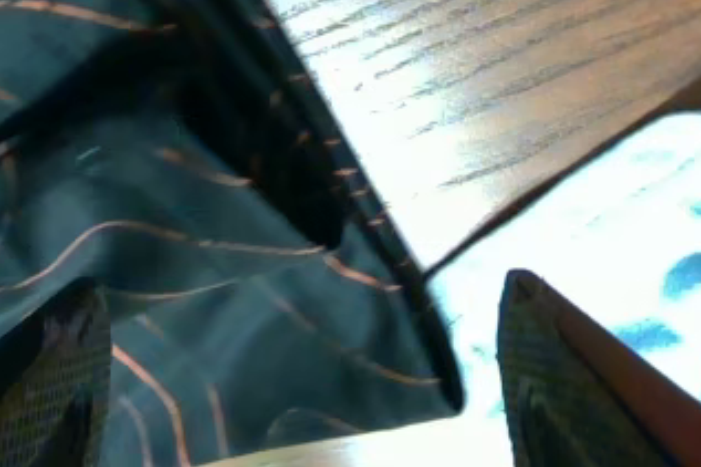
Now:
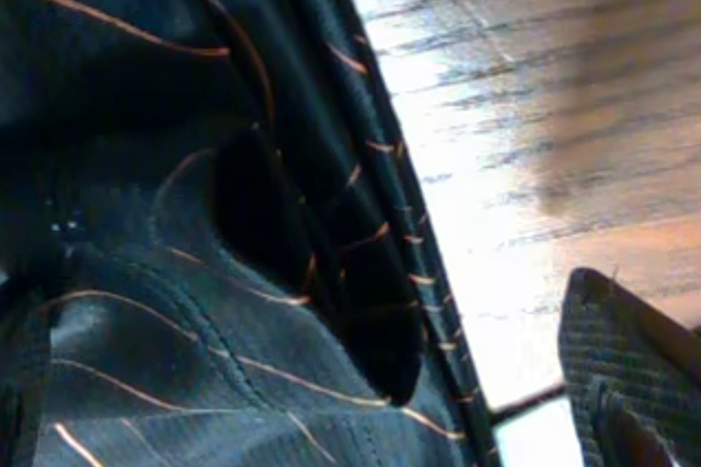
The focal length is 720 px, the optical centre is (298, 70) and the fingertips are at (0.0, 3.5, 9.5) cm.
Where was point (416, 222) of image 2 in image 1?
[330, 129]
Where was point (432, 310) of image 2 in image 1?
[357, 196]
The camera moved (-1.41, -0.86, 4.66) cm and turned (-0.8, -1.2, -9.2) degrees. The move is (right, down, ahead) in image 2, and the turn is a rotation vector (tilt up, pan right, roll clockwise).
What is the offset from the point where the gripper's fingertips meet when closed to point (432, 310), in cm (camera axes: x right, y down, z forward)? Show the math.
Same point in image 1: (357, 196)
Lens distortion: small
Without the rotation = (357, 196) rotated by (0.8, 1.2, 9.2) degrees = (352, 195)
Parallax in y = 195 − 310 = -115 px
Pixels from centre = 195 − 70 = 125 px
Depth = (focal length × move down − pixels from centre × move ahead) / parallax = (720 × (-0.86) − 125 × 4.66) / (-115) = (-619.2 − 582.5) / (-115) = -1201.7 / (-115) = 10.4 cm
Right of the camera = (x − centre x) × depth / focal length = (432 − 298) × 10.4 / 720 = 1.9 cm
Down from the camera = (y − centre y) × depth / focal length = (310 − 70) × 10.4 / 720 = 3.5 cm
From the fingertips = (right, down, depth) − fingertips = (1.9, 3.5, 10.4) − (0.0, 3.5, 9.5) = (1.9, 0.0, 0.9) cm
Would closing now pinch that exact spot? maybe
